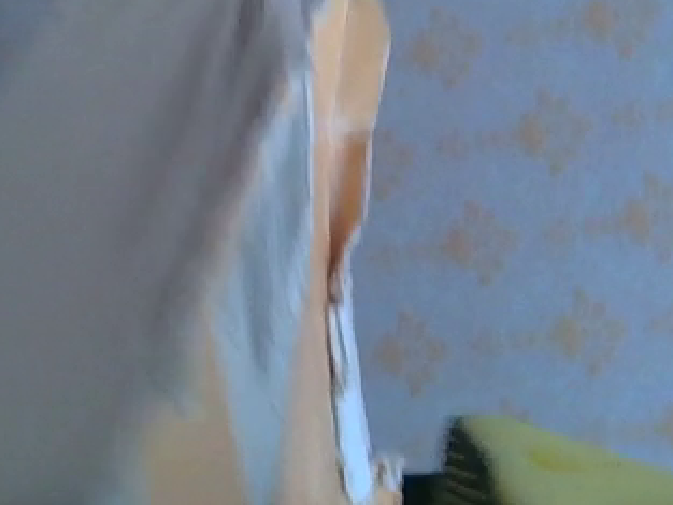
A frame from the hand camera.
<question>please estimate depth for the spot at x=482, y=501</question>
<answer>The depth is 8.3 centimeters.</answer>
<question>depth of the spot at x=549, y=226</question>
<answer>About 61.5 centimeters.</answer>
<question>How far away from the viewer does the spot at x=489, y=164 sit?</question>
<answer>Close to 61.7 centimeters.</answer>
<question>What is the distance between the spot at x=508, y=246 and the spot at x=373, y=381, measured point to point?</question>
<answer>roughly 13.9 centimeters</answer>
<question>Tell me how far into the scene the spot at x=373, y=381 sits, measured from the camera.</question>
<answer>64.2 centimeters from the camera.</answer>
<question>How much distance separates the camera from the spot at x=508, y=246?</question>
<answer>62.1 centimeters or so.</answer>
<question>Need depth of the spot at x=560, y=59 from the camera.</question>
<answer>Looks like 60.3 centimeters.</answer>
